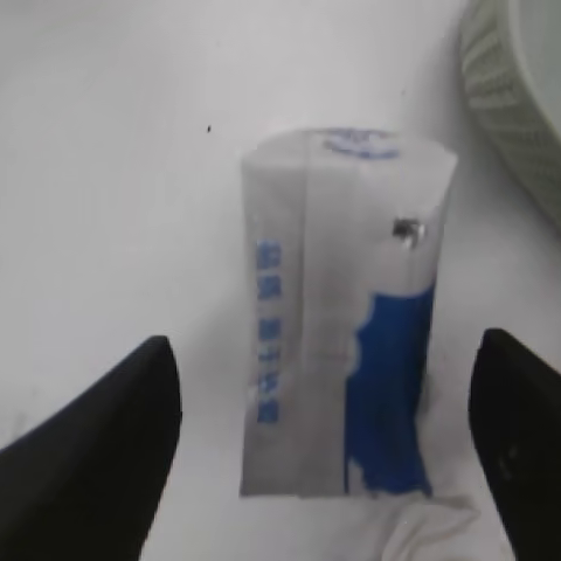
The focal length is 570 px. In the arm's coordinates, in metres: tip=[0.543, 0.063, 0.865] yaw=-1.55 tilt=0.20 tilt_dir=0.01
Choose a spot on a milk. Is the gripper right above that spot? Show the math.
Milk: pixel (339, 314)
Where the gripper would land: (329, 379)
Gap right in the image ≈ 0.001 m
Gap up in the image ≈ 0.017 m
Image right, in the arm's axes = (cos(yaw), sin(yaw)) = (cos(-1.55), sin(-1.55)) = (0.021, -1.000)
Image up, in the arm's axes = (-sin(yaw), cos(yaw)) = (1.000, 0.021)
Move = gap right × image right + gap up × image up = 0.001 × (0.021, -1.000) + 0.017 × (1.000, 0.021) = (0.017, -0.001) m
New position = tip + move = (0.543, 0.063) + (0.017, -0.001) = (0.560, 0.062) m
Length of the move = √(0.017² + (-0.001)²) = 0.017 m
Lined up (within 0.02 m)? 0.017 < 0.02, so yes
